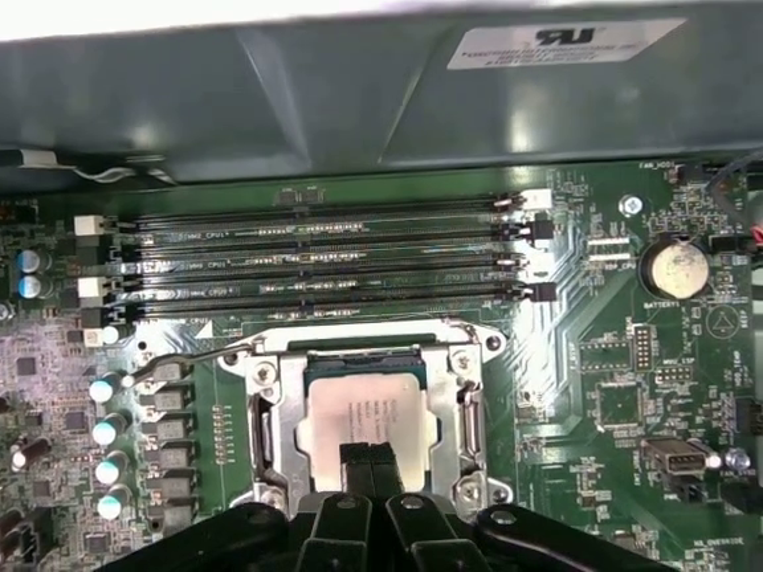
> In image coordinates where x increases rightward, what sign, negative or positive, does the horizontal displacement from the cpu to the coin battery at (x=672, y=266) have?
positive
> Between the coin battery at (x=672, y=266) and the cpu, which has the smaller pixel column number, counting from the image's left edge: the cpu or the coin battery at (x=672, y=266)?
the cpu
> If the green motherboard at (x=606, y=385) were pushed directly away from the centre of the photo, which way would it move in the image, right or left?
right
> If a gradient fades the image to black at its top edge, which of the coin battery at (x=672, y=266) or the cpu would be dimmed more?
the coin battery
